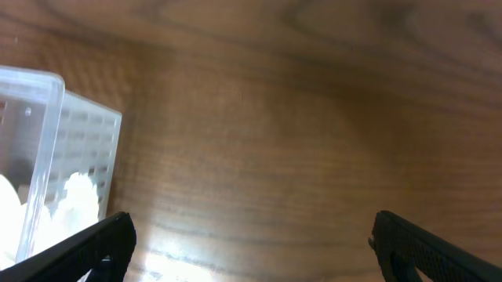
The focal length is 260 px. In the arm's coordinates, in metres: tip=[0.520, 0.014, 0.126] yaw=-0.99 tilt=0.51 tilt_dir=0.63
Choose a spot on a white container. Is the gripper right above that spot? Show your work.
White container: pixel (60, 128)
Spot straight below the gripper: (252, 190)
Error right in the picture ≈ -0.118 m
Error up in the picture ≈ 0.045 m
Picture right, in the arm's axes = (cos(yaw), sin(yaw)) = (cos(-0.99), sin(-0.99)) = (0.549, -0.836)
Picture up, in the arm's axes = (-sin(yaw), cos(yaw)) = (0.836, 0.549)
Move = error right × picture right + error up × picture up = -0.118 × (0.549, -0.836) + 0.045 × (0.836, 0.549) = (-0.027, 0.123) m
New position = tip + move = (0.520, 0.014) + (-0.027, 0.123) = (0.493, 0.137) m
Length of the move = √((-0.027)² + 0.123²) = 0.126 m
Lined up (within 0.02 m)? 0.126 ≥ 0.02, so no
